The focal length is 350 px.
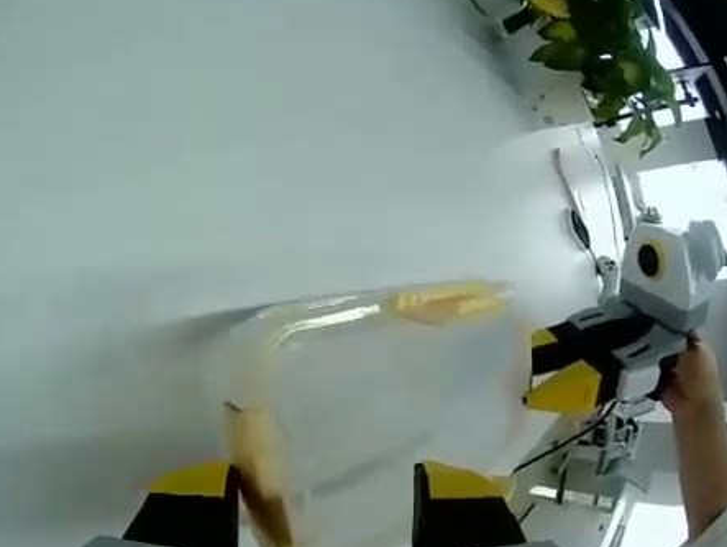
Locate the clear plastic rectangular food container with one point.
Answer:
[376,424]

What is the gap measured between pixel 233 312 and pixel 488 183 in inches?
11.18

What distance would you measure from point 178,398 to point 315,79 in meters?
0.210

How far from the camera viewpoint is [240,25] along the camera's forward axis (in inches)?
6.95

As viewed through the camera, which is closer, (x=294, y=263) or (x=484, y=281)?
(x=294, y=263)

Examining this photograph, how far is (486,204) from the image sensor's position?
32.3cm

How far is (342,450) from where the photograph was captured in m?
0.183

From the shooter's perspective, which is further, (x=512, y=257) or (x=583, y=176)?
(x=583, y=176)

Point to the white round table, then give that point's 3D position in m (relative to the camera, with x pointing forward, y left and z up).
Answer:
(138,145), at (0.134, 0.106, 0.065)

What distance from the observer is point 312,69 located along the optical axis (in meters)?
0.208

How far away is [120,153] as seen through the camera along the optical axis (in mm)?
128

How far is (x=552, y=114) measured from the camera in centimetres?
47.2

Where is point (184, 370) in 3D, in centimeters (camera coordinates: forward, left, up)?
(13.7, 8.0, -4.3)

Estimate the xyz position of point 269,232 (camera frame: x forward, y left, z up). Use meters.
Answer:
(0.175, 0.048, 0.022)

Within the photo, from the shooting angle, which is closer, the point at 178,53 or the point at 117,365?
the point at 117,365

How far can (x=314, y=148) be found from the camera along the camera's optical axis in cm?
20.0

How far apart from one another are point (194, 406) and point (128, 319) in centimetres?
5.0

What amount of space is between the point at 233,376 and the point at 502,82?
0.524m

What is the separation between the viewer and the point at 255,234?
169 mm
